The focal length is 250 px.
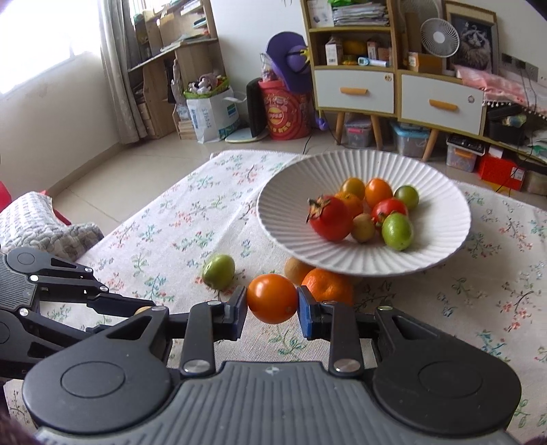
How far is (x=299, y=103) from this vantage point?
1199 millimetres

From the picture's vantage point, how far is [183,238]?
0.291 metres

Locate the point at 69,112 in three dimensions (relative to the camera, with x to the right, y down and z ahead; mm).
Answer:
(-1659, -984, 1416)

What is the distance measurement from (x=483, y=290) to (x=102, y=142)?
96.94 inches

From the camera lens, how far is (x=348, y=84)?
0.911 m

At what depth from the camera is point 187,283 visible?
0.772 feet

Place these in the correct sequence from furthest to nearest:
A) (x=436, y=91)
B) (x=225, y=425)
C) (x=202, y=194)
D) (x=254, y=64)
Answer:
(x=254, y=64)
(x=436, y=91)
(x=202, y=194)
(x=225, y=425)

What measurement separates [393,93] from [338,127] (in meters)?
0.335

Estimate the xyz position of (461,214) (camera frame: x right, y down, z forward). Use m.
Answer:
(0.169, -0.016, 0.181)

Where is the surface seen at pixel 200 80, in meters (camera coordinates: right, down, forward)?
(-0.433, -0.922, 1.309)

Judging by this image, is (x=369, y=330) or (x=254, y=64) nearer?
(x=369, y=330)

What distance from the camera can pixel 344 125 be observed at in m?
1.101

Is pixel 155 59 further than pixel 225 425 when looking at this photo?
Yes

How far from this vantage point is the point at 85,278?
0.545ft

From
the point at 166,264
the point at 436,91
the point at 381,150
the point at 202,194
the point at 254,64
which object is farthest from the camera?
the point at 254,64

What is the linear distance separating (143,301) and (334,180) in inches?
9.27

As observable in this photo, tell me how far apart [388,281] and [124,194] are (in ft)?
4.505

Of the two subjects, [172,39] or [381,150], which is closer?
[381,150]

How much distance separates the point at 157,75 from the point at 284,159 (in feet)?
6.440

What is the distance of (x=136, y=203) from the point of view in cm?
109.7

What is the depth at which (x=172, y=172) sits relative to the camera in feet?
4.223

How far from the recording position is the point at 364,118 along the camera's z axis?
104.6 centimetres

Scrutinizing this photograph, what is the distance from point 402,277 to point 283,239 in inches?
4.21
